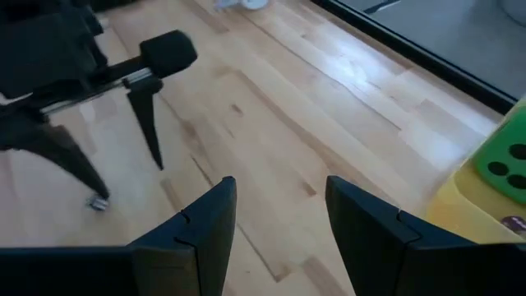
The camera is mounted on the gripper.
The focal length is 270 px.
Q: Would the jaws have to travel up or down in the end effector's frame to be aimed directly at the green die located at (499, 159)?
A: In the gripper's frame, pointing straight at the green die located at (499, 159) requires the gripper to move down.
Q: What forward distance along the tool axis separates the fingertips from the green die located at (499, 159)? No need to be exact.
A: The green die located at (499, 159) is 14 cm ahead.
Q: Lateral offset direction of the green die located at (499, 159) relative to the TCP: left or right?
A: Looks like right.
